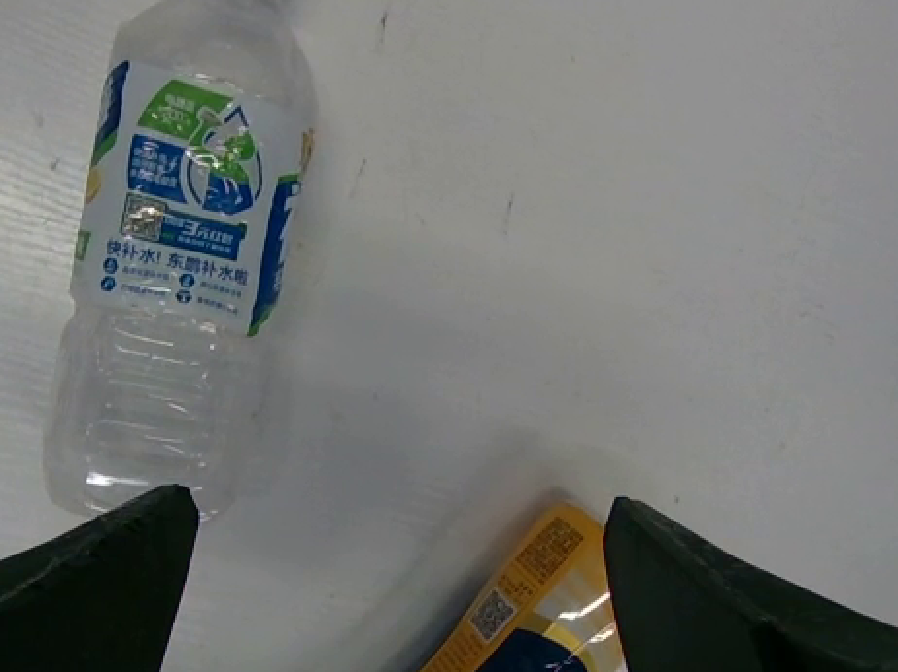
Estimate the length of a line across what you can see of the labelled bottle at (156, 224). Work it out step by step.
Real size ~ 6.0 cm
Opposite edges: (84, 211), (286, 249)
Size in the image = sqrt((286 - 84)**2 + (249 - 211)**2) = 206 px
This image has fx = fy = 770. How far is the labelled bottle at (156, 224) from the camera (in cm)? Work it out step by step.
Distance from the camera = focal length * real size / size in the image = 770 * 6.0 / 206 = 22.4 cm
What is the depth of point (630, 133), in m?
0.325
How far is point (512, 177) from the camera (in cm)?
31.5
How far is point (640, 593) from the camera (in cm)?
12.7
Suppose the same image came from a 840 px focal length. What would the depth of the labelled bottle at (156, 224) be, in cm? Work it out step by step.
Distance from the camera = focal length * real size / size in the image = 840 * 6.0 / 206 = 24.5 cm
